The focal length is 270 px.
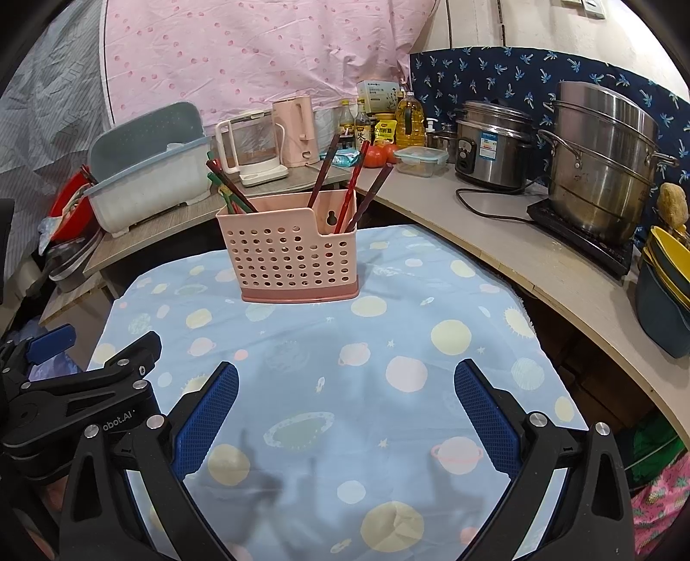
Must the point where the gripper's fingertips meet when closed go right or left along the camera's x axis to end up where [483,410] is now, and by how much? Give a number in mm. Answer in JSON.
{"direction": "right", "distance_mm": 45}

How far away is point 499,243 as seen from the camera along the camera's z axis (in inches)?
17.24

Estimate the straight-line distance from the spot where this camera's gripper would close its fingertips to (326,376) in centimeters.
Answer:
17.4

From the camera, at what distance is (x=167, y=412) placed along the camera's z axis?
0.800ft

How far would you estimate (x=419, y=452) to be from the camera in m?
0.212

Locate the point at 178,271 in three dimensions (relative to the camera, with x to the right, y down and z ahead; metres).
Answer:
(-0.355, -0.040, 0.484)

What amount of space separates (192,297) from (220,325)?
0.109m

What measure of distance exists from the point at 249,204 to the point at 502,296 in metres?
0.394

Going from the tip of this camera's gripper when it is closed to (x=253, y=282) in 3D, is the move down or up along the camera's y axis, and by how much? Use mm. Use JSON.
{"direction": "up", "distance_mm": 48}

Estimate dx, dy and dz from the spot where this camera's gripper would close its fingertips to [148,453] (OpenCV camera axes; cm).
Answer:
(-5.5, 0.8, -8.2)

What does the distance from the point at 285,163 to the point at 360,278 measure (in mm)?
594

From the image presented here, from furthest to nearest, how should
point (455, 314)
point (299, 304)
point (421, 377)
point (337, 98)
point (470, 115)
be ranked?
point (337, 98), point (470, 115), point (299, 304), point (455, 314), point (421, 377)

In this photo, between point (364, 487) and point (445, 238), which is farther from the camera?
point (445, 238)

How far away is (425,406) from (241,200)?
315mm

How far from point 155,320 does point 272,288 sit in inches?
8.83

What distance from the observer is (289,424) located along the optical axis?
0.244m

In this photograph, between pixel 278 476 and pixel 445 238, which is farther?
pixel 445 238

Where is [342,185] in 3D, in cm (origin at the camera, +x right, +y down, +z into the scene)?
(-1.5, -31.1, 75.4)

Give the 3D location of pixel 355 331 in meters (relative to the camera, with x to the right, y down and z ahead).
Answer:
(0.011, 0.052, 0.340)

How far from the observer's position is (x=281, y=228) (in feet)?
1.061

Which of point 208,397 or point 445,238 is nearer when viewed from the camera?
point 208,397

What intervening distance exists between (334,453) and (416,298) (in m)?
0.238

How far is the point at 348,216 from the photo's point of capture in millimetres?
361

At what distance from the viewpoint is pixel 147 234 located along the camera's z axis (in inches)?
20.54

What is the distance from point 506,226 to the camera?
48.9 centimetres

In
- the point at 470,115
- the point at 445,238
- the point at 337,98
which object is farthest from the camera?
the point at 337,98

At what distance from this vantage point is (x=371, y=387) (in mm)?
275
